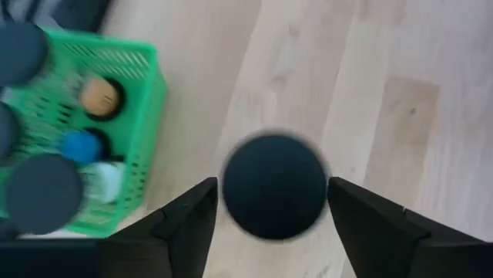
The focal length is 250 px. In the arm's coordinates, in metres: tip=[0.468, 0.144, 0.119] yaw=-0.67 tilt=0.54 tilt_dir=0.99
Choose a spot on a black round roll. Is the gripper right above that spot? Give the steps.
Black round roll: at (273, 185)
Going straight down, the gripper lands at: (271, 185)
Offset right in the image ≈ 0.001 m
Offset up in the image ≈ -0.001 m
Image right, in the arm's axes = (cos(yaw), sin(yaw)) = (cos(-0.67), sin(-0.67)) = (0.784, -0.621)
Image up, in the arm's axes = (-sin(yaw), cos(yaw)) = (0.621, 0.784)
Move = offset right · image right + offset up · image up = 0.001 · (0.784, -0.621) + (-0.001) · (0.621, 0.784) = (0.000, -0.001) m
Goal = tip + move = (0.468, 0.144) + (0.000, -0.001) = (0.468, 0.143) m
Distance to move = √(0.000² + (-0.001)²) = 0.001 m
Lined up (within 0.02 m)? 0.001 < 0.02, so yes
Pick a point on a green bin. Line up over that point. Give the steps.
Green bin: at (142, 100)
Going straight down, the gripper lands at: (271, 185)
Offset right in the image ≈ -0.090 m
Offset up in the image ≈ 0.062 m
Image right, in the arm's axes = (cos(yaw), sin(yaw)) = (cos(-0.67), sin(-0.67)) = (0.784, -0.621)
Image up, in the arm's axes = (-sin(yaw), cos(yaw)) = (0.621, 0.784)
Move = offset right · image right + offset up · image up = -0.090 · (0.784, -0.621) + 0.062 · (0.621, 0.784) = (-0.032, 0.104) m
Goal = tip + move = (0.468, 0.144) + (-0.032, 0.104) = (0.436, 0.248) m
Distance to move = √((-0.032)² + 0.104²) = 0.109 m
Lined up to begin with (within 0.02 m)? 0.109 ≥ 0.02, so no
